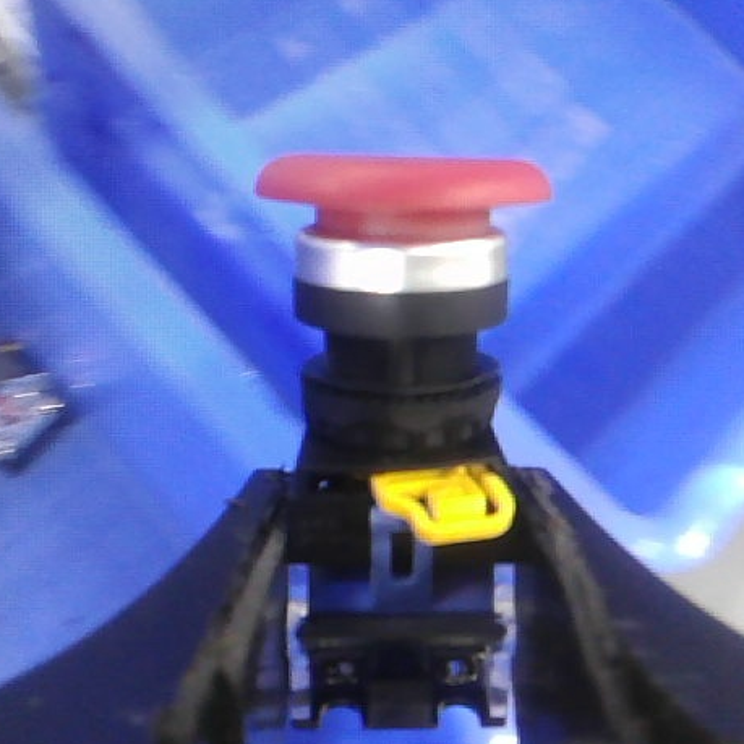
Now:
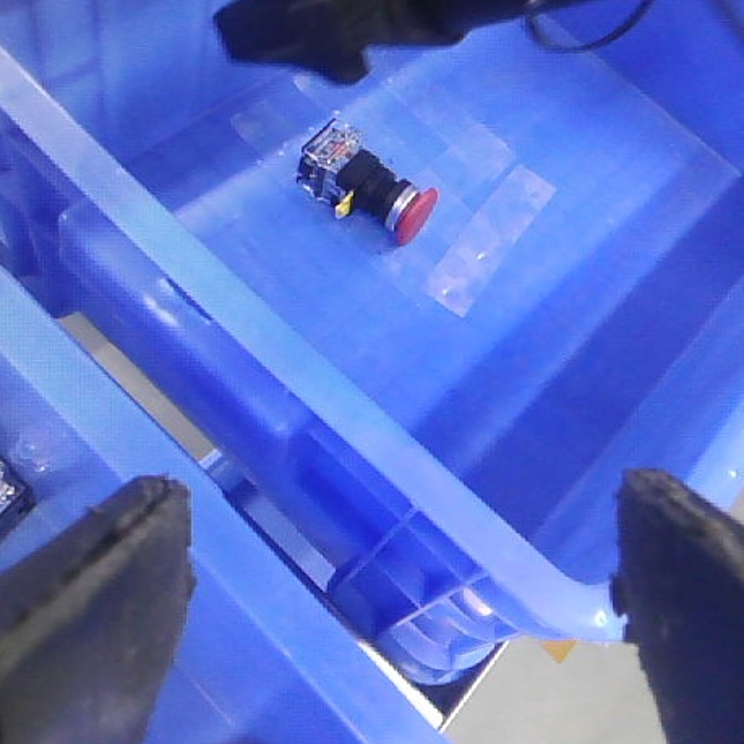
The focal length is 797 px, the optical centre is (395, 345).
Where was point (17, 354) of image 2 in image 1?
[75, 263]
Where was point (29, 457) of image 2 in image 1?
[70, 371]
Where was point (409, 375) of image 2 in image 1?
hidden
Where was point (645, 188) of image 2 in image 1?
[697, 129]
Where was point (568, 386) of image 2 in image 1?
[607, 330]
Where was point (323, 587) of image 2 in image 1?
hidden
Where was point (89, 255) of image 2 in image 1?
[145, 164]
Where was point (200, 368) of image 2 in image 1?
[254, 290]
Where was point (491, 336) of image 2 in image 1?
[532, 275]
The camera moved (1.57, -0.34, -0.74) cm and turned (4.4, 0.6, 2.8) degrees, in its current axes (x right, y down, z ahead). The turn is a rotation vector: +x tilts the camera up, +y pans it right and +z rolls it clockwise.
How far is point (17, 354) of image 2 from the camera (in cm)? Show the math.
Match in image 1: (75, 263)
Lens distortion: small
Corrected for the turn = (75, 263) rotated by (-4.4, -0.6, -2.8) degrees = (64, 340)
Disparity in x = 64 − 17 = 47 px
Pixels from centre = 64 − 395 = -331 px
Depth = (focal length × move right − pixels from centre × move ahead) ÷ disparity = (797 × 1.57 − (-331) × (-0.74)) ÷ 47 = (1251.29 − 244.94) ÷ 47 = 1006.35 ÷ 47 = 21.4 cm
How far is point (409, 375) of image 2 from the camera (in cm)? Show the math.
Match in image 1: hidden, so can't triangulate
Depth by eye ≈ 44.3 cm
